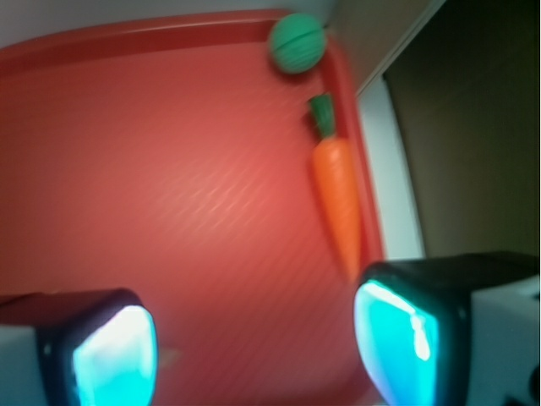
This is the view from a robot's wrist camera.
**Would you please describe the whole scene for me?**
The view looks down into a red tray with a raised rim, with the gripper's two fingers showing bright cyan at the lower corners. A round green item and a carrot lie along the tray's right side. Beyond the rim are pale surfaces and a dark brownish area on the right.

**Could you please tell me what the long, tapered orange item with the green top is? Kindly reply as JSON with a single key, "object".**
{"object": "carrot"}

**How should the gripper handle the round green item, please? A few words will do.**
Grip gently around its middle so it doesn't roll.

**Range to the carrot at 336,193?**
roughly 211 millimetres

